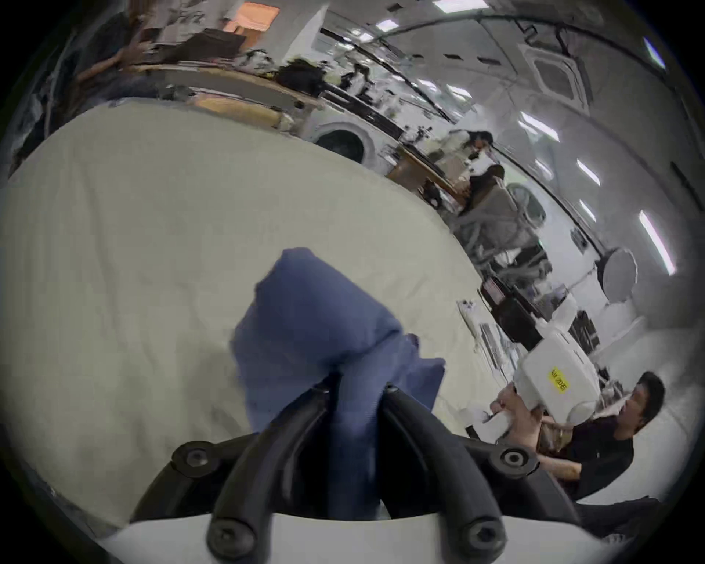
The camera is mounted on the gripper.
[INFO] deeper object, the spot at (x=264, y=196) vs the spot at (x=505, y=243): the spot at (x=505, y=243)
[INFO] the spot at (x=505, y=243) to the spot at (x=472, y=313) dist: 97 cm
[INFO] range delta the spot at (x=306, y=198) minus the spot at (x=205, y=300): 23 cm
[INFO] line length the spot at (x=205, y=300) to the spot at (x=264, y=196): 24 cm
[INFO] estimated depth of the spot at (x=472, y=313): 59 cm
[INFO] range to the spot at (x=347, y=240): 42 cm
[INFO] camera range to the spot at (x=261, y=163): 42 cm
